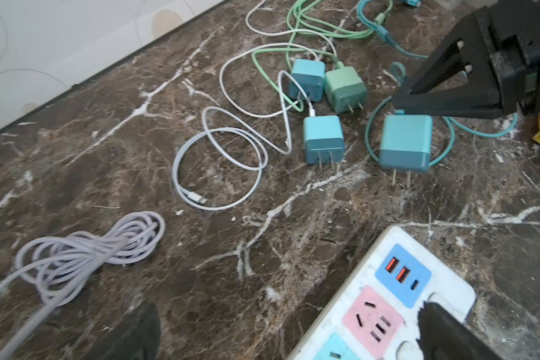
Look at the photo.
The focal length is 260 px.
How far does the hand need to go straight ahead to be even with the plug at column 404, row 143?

15.4 cm.

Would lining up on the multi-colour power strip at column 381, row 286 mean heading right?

Yes.

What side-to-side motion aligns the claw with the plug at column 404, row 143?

Right 10.4 cm.

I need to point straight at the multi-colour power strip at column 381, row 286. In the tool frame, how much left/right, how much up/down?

Right 7.3 cm; down 8.2 cm.

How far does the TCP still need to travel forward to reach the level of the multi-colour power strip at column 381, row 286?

8.3 cm.

